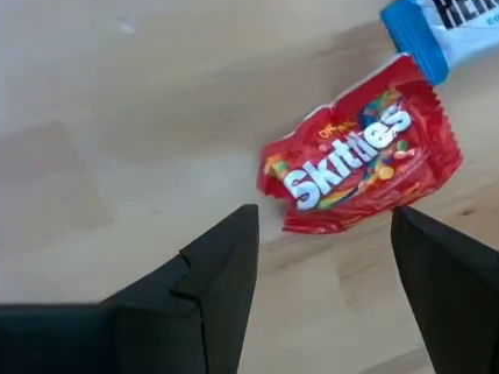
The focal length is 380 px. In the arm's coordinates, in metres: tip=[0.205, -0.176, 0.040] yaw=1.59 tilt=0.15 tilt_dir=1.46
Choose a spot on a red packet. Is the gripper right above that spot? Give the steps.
Red packet: pixel (368, 156)
Spot straight below the gripper: (320, 187)
Error right in the image ≈ 0.019 m
Error up in the image ≈ 0.008 m
Image right, in the arm's axes = (cos(yaw), sin(yaw)) = (cos(1.59), sin(1.59)) = (-0.019, 1.000)
Image up, in the arm's axes = (-sin(yaw), cos(yaw)) = (-1.000, -0.019)
Move = error right × image right + error up × image up = 0.019 × (-0.019, 1.000) + 0.008 × (-1.000, -0.019) = (-0.008, 0.019) m
New position = tip + move = (0.205, -0.176) + (-0.008, 0.019) = (0.197, -0.157) m
Distance to move = √((-0.008)² + 0.019²) = 0.021 m
Lined up (within 0.02 m)? 0.021 ≥ 0.02, so no
